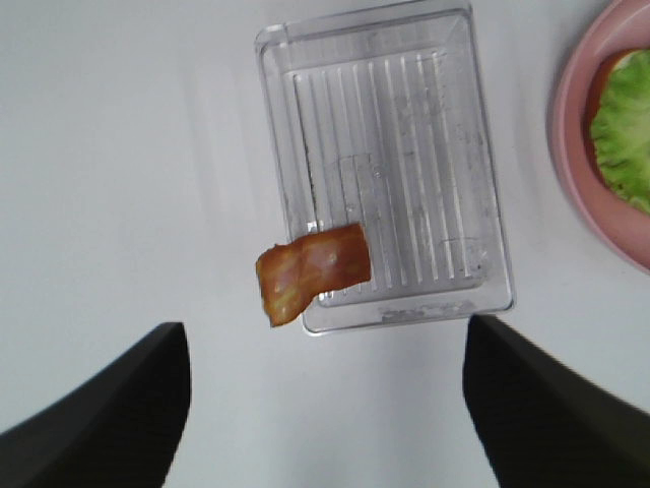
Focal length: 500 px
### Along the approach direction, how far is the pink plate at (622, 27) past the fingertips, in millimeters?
253

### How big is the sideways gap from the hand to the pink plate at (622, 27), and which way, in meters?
0.201 right

